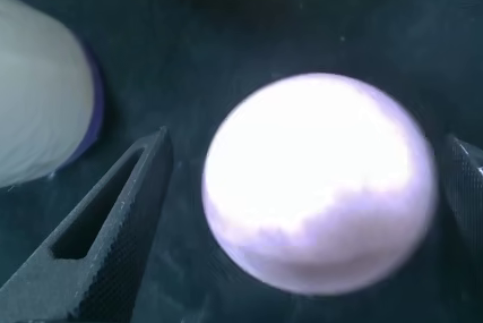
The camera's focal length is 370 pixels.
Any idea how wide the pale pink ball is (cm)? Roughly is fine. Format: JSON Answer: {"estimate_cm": 6}
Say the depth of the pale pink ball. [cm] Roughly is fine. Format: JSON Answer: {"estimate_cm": 8}
